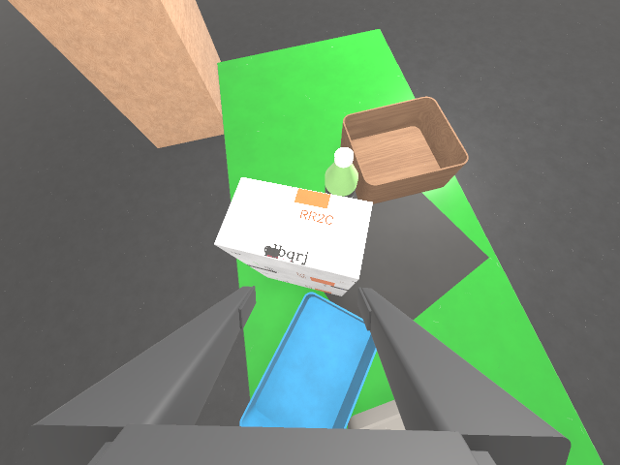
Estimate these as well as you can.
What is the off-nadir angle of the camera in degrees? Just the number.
20
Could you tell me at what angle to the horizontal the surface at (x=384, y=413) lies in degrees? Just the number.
90
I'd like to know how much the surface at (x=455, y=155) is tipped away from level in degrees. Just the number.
90
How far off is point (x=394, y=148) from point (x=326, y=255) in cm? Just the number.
46.4
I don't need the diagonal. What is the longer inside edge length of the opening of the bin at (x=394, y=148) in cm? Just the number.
21.5
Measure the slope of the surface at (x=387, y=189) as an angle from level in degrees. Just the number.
90
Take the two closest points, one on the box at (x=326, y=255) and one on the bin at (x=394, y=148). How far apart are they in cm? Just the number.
13.0
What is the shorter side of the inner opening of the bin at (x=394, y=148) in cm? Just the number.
18.9
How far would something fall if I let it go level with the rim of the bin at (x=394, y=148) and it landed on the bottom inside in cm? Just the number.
8.5
